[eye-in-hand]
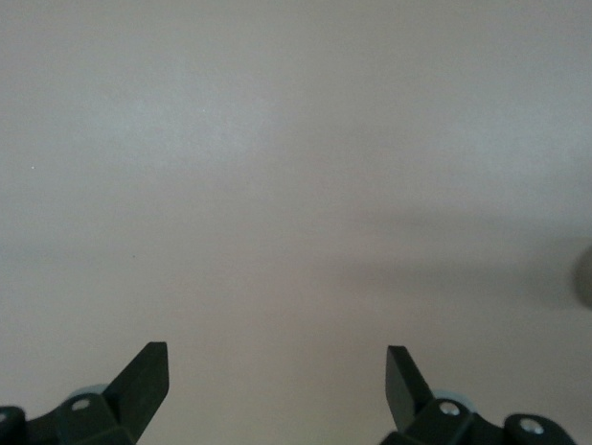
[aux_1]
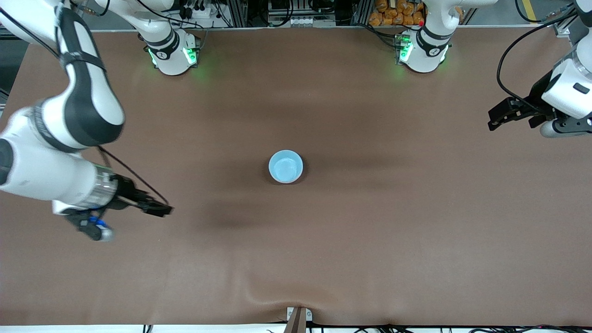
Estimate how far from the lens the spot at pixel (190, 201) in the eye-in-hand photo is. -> 58.7 cm
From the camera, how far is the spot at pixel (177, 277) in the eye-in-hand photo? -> 60.3 cm
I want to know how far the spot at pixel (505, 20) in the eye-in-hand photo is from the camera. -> 54.1 cm
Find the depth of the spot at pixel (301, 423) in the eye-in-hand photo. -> 62.7 cm
